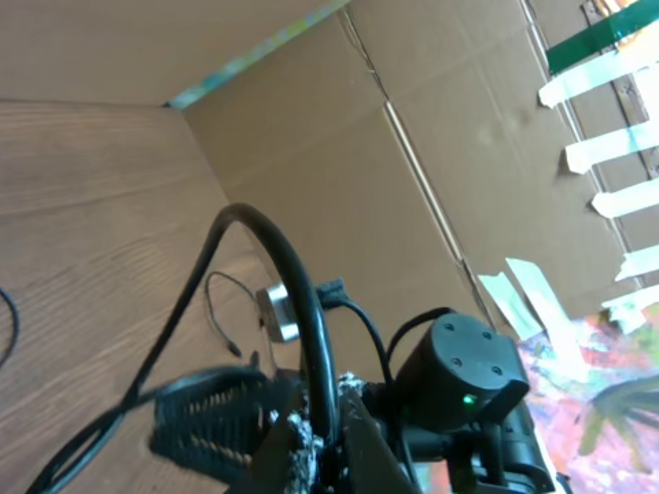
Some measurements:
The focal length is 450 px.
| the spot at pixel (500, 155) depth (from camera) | 36.1 inches |
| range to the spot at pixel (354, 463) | 2.4 inches |
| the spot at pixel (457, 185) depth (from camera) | 37.6 inches |
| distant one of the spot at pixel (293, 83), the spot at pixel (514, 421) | the spot at pixel (293, 83) |
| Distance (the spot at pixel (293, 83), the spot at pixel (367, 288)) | 19.6 inches |
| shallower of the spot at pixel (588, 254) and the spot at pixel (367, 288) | the spot at pixel (588, 254) |
